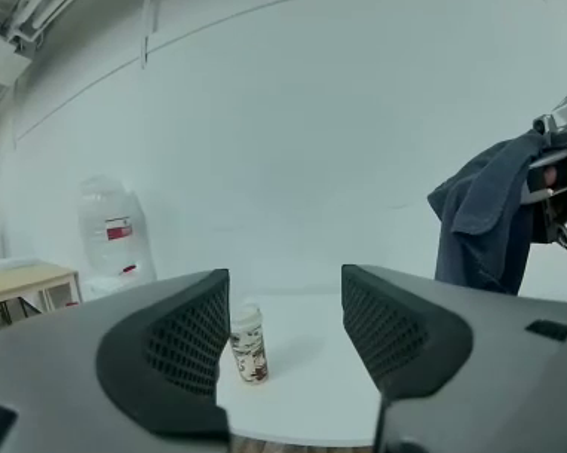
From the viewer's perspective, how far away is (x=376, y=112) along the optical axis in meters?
0.752

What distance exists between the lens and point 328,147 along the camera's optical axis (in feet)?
2.722

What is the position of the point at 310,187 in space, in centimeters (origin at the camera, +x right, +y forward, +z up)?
(11.0, 88.2, 15.2)

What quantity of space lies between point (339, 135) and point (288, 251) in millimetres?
519

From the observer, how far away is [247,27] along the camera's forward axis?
0.791m

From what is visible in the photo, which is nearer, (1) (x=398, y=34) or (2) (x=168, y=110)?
(1) (x=398, y=34)

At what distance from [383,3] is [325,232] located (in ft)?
3.467

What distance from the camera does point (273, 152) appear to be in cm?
89.0

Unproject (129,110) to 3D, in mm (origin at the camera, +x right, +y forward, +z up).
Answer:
(-937, 1054, 639)

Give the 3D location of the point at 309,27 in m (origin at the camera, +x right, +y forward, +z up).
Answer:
(0.120, 0.726, 0.864)

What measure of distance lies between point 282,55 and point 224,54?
0.309 m

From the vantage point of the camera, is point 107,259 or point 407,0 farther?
point 107,259

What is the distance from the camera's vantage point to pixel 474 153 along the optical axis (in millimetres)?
683

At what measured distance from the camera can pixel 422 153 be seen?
742 millimetres

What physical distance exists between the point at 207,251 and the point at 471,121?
128.8 cm

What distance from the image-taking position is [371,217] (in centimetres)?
84.3

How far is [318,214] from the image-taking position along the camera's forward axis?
0.896 m

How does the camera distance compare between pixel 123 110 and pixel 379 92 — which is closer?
pixel 379 92

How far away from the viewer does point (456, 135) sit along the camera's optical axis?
0.691 meters

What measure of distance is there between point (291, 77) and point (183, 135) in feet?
1.980

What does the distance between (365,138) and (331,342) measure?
2.561 feet
